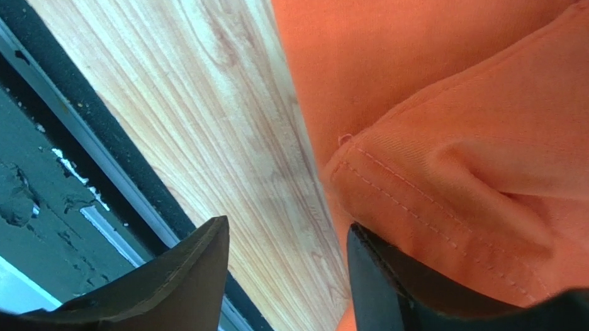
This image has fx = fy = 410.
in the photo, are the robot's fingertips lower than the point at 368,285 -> No.
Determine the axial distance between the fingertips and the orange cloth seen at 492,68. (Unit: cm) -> Roughly 0.7 cm ahead of the tips.
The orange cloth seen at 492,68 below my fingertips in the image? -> No.
